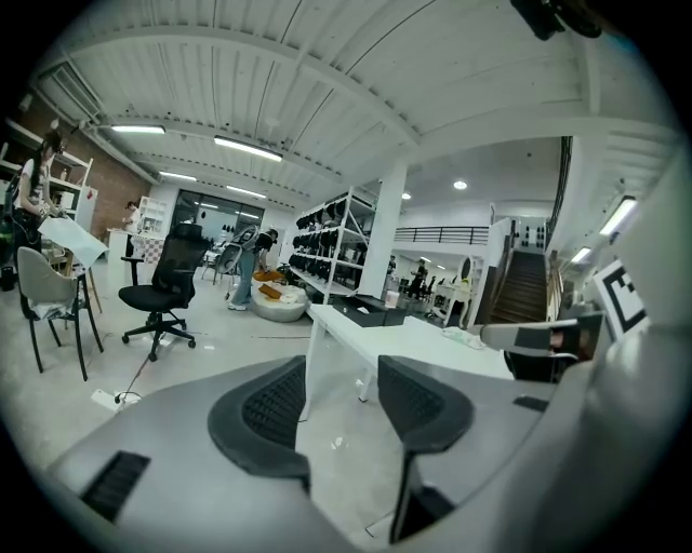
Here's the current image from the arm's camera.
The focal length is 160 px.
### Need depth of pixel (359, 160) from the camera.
2.64 metres

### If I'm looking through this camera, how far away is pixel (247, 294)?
2.35 metres

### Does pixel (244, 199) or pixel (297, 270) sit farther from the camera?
Pixel (244, 199)

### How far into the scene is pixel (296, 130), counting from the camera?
2.03 metres

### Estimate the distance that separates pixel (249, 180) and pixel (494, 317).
7.15 metres

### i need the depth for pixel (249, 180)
3.90 metres

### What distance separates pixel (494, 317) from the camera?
2.81 metres

